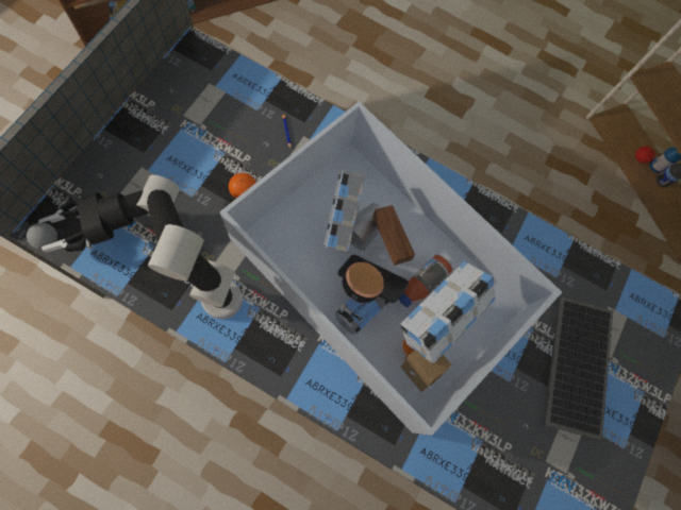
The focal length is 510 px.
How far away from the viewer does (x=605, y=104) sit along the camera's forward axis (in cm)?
216.0

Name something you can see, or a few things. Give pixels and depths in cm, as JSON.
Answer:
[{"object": "can", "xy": [362, 283], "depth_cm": 105.9}, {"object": "box", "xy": [344, 210], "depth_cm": 110.6}, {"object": "block", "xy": [393, 235], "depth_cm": 111.6}, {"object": "ball", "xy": [42, 235], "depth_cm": 105.8}]

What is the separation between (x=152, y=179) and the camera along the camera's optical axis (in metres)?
1.084

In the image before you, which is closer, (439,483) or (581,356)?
(439,483)

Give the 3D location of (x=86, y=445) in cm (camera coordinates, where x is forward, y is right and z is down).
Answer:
(160.3, -79.7, 60.0)

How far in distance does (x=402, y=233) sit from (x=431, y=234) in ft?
0.494

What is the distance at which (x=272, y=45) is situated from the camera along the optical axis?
2111 mm

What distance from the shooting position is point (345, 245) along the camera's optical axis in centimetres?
111.2

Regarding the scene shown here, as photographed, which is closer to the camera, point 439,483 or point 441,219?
point 439,483

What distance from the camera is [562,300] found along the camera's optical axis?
1.211 m

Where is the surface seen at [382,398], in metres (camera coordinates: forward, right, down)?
(1.098, 0.090, 0.310)

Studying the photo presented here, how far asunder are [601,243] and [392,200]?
3.687ft

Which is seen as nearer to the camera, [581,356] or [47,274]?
[581,356]

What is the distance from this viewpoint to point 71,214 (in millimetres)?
1096

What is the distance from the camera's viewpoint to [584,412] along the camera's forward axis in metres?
1.132

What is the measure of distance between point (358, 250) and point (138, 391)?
0.947 metres

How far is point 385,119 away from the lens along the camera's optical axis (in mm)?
2049

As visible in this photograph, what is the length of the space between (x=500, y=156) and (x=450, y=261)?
3.230 feet
